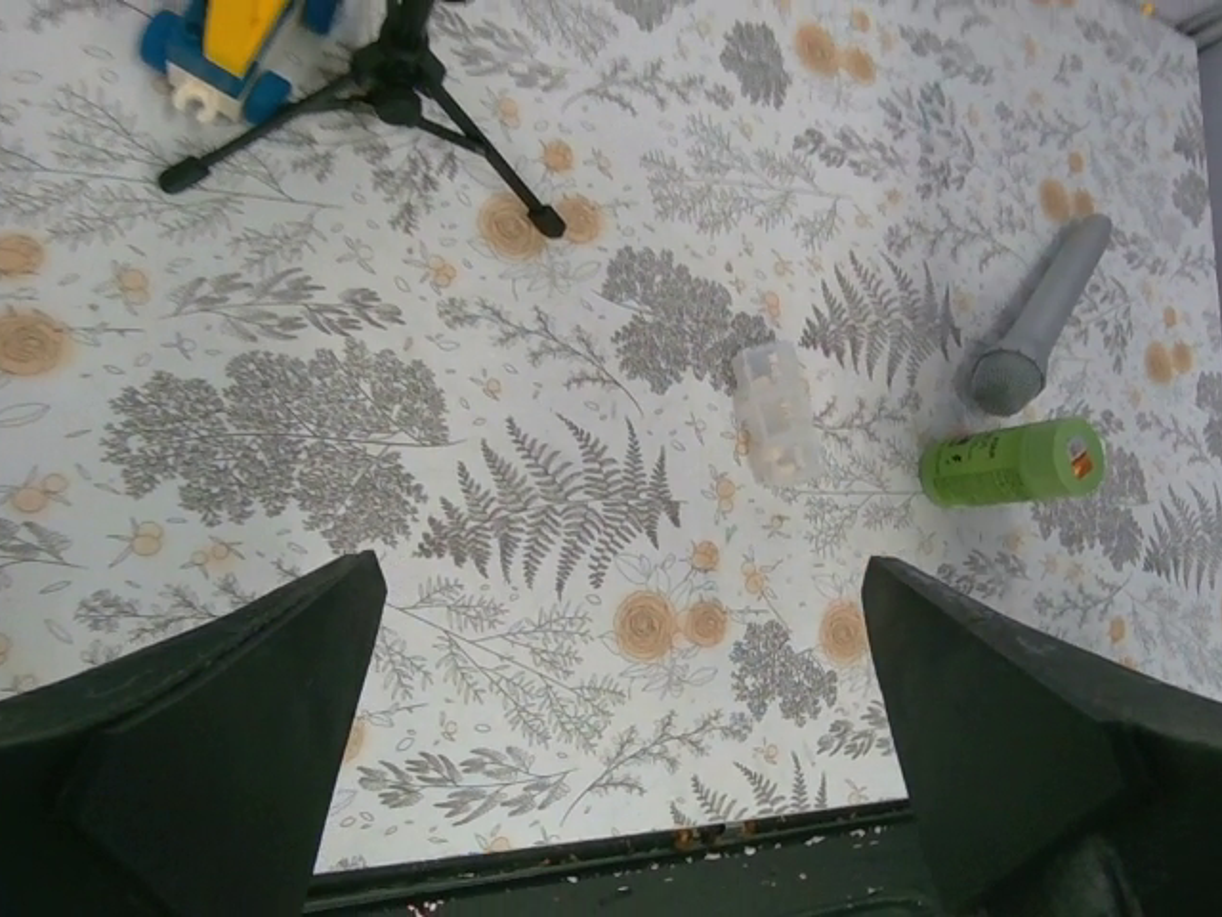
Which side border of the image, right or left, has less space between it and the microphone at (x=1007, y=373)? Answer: right
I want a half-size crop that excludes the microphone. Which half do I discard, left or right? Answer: right
